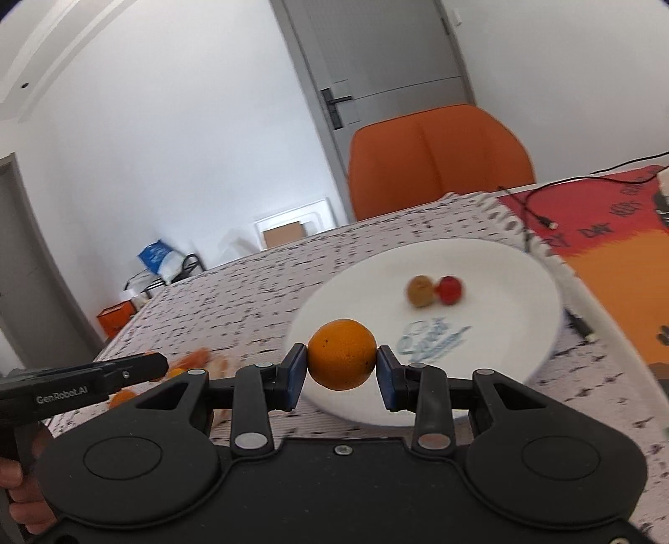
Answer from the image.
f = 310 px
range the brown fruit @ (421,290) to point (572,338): 0.132 meters
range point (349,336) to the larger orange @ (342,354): 0.008 meters
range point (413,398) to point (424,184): 0.718 meters
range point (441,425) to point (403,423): 0.088 meters
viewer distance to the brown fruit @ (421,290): 0.258 meters
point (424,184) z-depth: 0.734 meters
